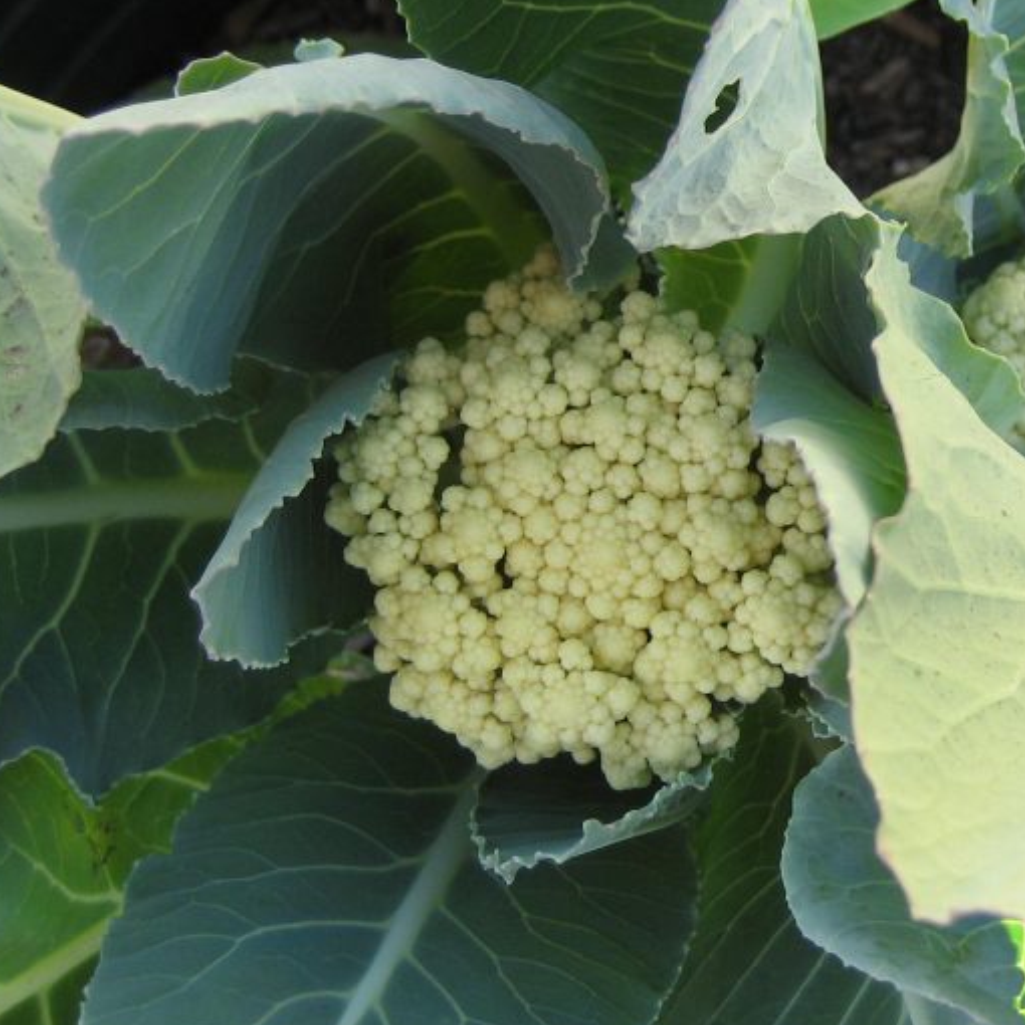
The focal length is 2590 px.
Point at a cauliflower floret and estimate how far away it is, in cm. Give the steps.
Location: (581, 535)
Edge pixels: (433, 340), (734, 736)
Size in the image = sqrt((734 - 433)^2 + (736 - 340)^2) = 497 px
Actual size: about 11.3 cm
Depth = focal length * actual size / size in the image = 2590 * 11.3 / 497 = 58.9 cm
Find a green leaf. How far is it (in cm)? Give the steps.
Location: (320, 214)
Edge pixels: (61, 242), (603, 179)
Size in the image = sqrt((603 - 61)^2 + (242 - 179)^2) = 546 px
Actual size: about 11.7 cm
Depth = focal length * actual size / size in the image = 2590 * 11.7 / 546 = 55.5 cm
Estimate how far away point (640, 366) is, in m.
0.590
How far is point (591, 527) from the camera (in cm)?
58.3
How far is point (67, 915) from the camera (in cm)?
62.1
